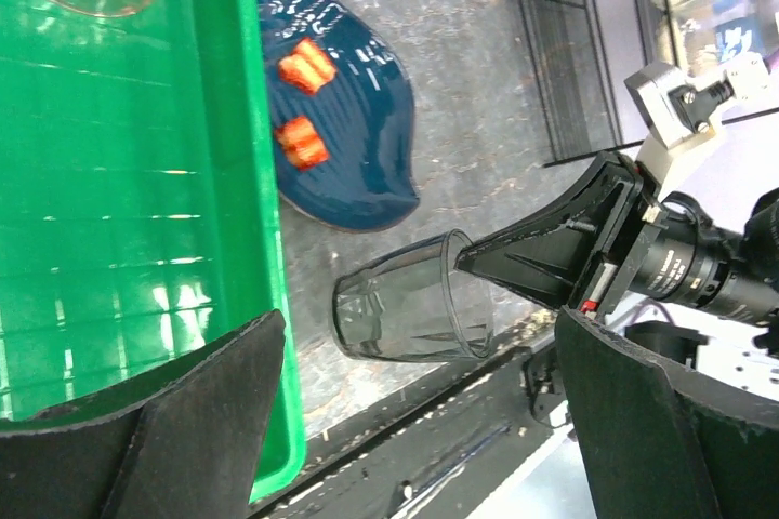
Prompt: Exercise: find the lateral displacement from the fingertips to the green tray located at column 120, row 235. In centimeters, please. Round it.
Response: Something like 17cm left.

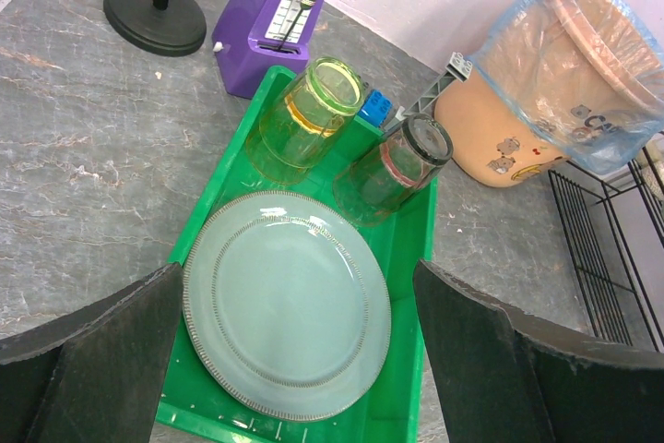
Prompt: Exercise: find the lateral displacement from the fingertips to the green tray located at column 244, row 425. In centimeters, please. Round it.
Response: Something like 5cm left.

